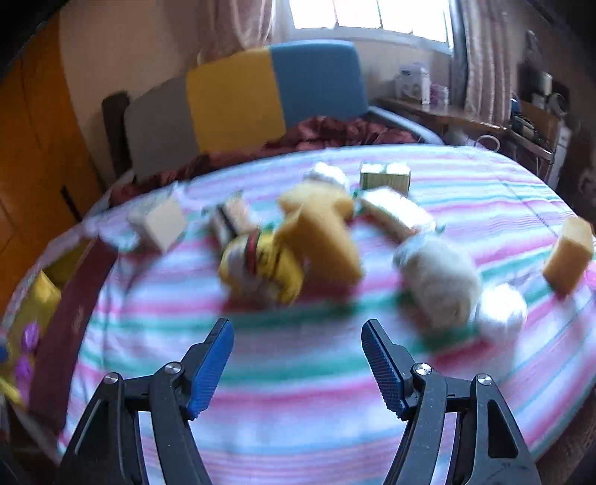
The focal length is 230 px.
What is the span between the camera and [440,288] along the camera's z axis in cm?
13.2

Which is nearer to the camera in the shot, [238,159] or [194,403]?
[194,403]

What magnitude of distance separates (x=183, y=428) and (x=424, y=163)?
0.469m

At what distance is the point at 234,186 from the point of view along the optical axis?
0.365 m

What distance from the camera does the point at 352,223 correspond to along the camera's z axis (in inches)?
9.92

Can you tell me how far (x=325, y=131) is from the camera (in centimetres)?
55.7

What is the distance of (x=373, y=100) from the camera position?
1011mm

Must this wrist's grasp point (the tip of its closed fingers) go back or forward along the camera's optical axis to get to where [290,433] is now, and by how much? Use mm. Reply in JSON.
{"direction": "back", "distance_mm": 19}

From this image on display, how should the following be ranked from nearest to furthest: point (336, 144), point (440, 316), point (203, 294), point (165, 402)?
point (165, 402) → point (440, 316) → point (203, 294) → point (336, 144)

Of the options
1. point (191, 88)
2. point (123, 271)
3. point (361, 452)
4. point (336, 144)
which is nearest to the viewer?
point (361, 452)

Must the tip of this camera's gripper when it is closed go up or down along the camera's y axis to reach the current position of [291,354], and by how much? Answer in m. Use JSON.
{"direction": "down", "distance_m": 0.029}

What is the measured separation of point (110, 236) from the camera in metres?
0.335

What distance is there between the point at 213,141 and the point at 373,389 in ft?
3.269

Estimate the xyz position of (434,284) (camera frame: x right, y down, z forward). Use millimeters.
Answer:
(95, 16, 136)

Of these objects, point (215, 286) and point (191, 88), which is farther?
point (191, 88)

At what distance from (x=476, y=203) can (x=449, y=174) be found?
0.092 m

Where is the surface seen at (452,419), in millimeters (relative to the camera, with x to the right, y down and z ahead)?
(99, 101, 94)

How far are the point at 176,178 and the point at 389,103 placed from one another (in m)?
1.076

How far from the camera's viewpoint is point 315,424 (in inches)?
4.44

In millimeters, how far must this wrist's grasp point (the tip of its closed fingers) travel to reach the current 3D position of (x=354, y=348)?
49

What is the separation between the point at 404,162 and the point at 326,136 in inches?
11.20

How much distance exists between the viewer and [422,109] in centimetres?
71.3

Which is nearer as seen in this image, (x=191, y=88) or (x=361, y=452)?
(x=361, y=452)

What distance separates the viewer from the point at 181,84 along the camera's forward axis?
2.214ft

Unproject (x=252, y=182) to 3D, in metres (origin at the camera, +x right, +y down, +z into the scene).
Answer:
(-0.074, -0.132, 0.365)

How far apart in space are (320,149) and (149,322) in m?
0.510

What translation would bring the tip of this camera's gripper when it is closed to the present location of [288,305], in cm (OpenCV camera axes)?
(-0.7, -0.1, 5.3)
